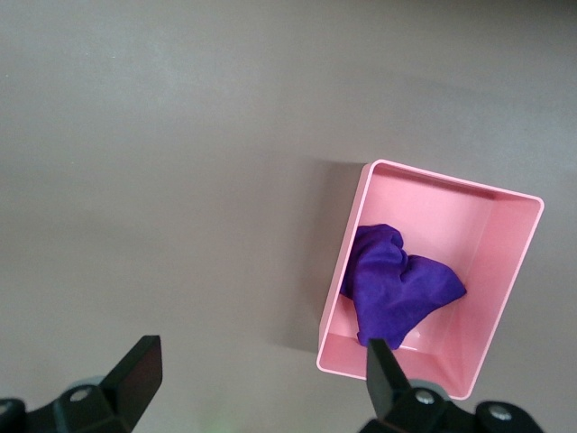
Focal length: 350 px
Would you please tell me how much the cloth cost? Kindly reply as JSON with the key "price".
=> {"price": "can't tell from the photo"}
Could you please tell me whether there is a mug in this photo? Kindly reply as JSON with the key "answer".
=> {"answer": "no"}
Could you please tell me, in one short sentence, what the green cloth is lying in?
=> The cloth is actually purple, and it is lying in a pink bin.
Sideways, where's the cloth seen at (402,284) compared to the fingertips in inches? Just the number. Positive means right.
=> +7.4
what's the forward distance to the cloth seen at (402,284) from the fingertips along the gripper's axis
In inches, please. Just the number.
=> 14.6
